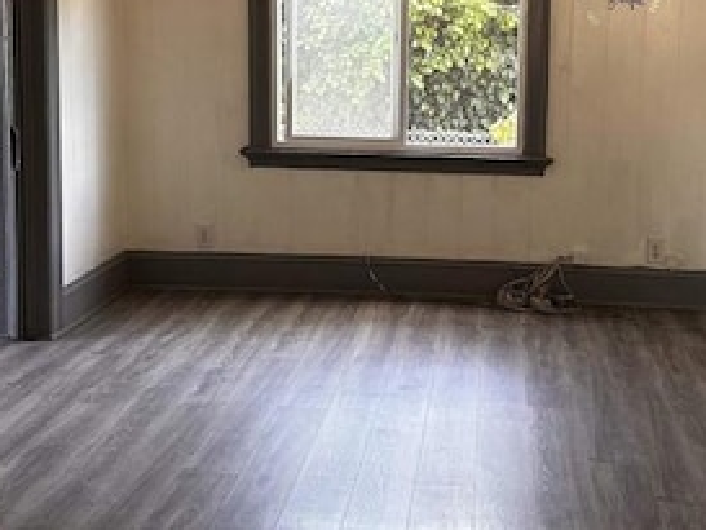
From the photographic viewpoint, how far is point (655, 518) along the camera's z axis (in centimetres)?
320

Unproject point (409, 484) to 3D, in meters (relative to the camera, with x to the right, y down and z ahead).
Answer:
(0.19, 0.70, 3.44)

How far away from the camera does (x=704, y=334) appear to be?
5.08 metres

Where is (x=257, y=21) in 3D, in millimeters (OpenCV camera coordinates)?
(-513, -1314, 5551)

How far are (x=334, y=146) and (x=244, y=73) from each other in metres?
0.63

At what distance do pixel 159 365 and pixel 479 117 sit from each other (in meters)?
2.18

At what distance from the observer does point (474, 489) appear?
3.41 meters

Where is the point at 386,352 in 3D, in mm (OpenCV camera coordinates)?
(159, 390, 4787)

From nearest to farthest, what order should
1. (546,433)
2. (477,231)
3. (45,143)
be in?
(546,433)
(45,143)
(477,231)

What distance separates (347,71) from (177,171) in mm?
1102

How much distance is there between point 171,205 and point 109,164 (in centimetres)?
43

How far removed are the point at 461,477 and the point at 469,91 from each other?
8.67 feet

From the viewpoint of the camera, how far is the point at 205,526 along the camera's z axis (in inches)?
125

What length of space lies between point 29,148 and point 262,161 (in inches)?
53.2

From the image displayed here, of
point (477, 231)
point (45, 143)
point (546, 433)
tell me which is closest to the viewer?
point (546, 433)

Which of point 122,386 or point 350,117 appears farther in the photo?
point 350,117

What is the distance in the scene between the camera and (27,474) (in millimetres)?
3559

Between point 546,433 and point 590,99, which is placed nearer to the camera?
point 546,433

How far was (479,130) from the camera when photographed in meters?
5.61

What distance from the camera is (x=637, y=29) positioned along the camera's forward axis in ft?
17.2

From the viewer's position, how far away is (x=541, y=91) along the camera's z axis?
5.39 meters

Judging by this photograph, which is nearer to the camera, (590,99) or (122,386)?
(122,386)

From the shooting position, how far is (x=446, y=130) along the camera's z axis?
5.64 metres
